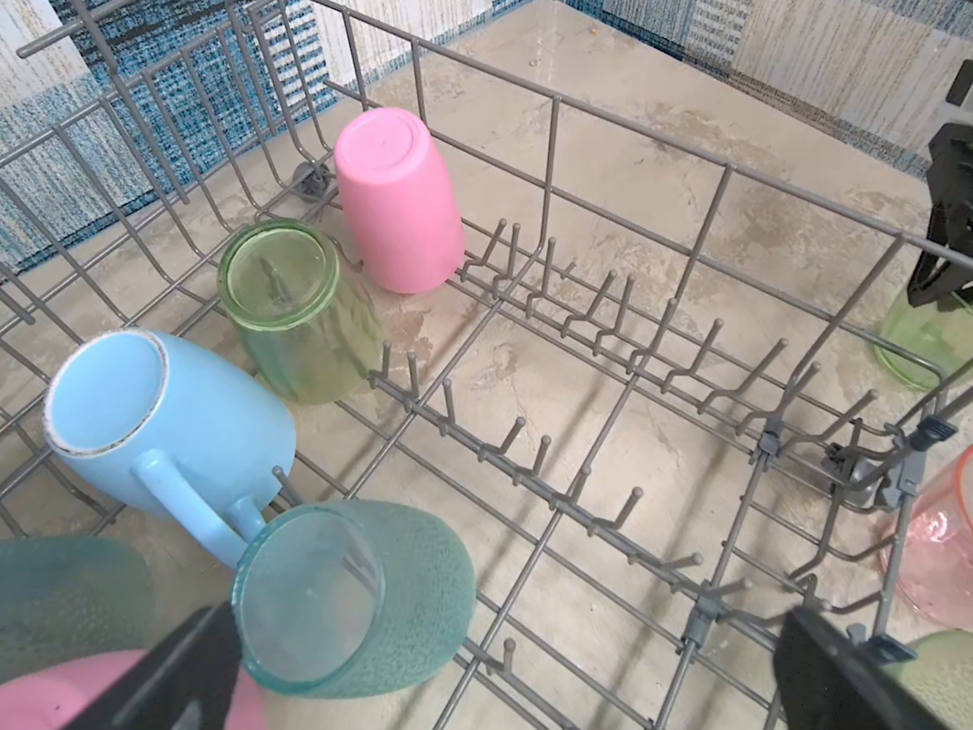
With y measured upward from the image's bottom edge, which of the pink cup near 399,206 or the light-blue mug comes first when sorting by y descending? The pink cup
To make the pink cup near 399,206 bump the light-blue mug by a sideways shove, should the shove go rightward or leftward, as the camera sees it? Leftward
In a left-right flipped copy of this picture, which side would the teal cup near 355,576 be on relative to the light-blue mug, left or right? Left
